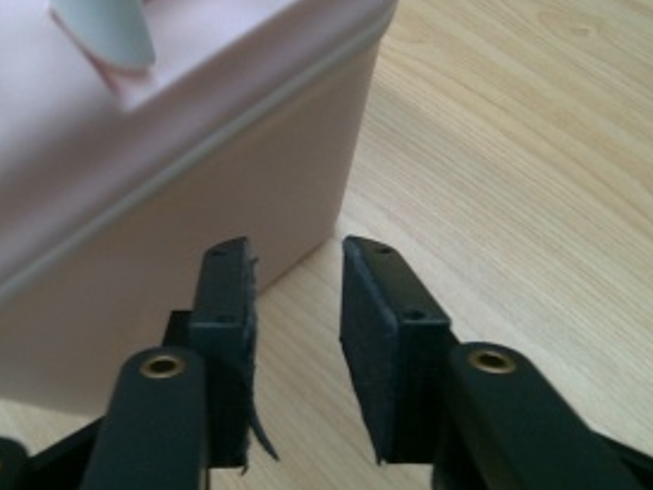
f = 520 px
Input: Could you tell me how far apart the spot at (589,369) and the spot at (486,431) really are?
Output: 18.7 centimetres
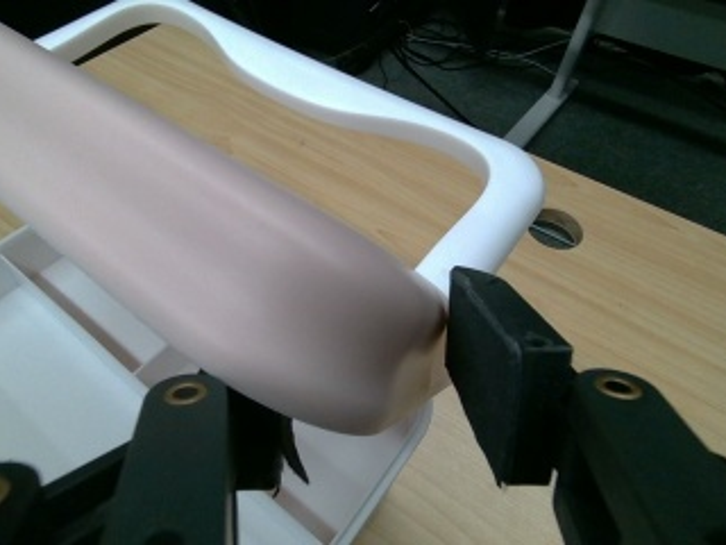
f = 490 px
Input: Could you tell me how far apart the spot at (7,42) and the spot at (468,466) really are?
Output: 31.0 centimetres
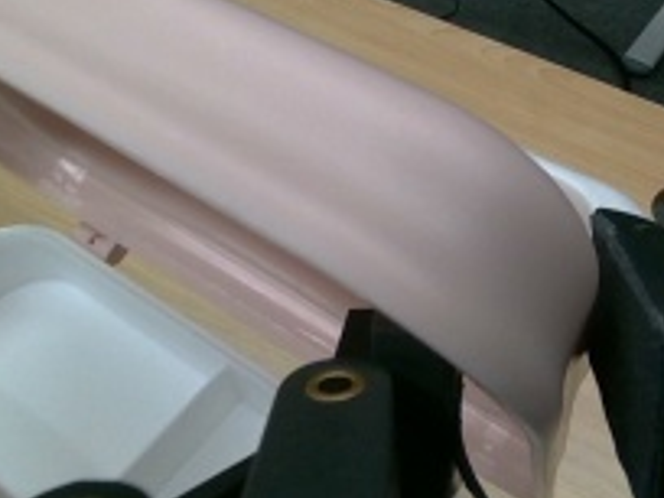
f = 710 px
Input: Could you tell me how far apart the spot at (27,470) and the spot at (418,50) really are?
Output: 38.3 centimetres
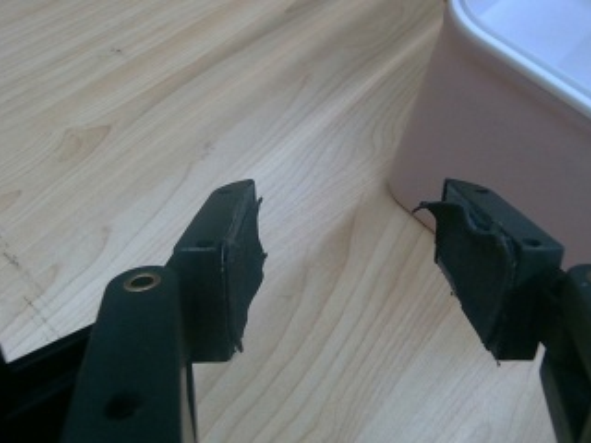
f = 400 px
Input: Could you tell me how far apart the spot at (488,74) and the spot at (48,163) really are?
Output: 25.8 centimetres
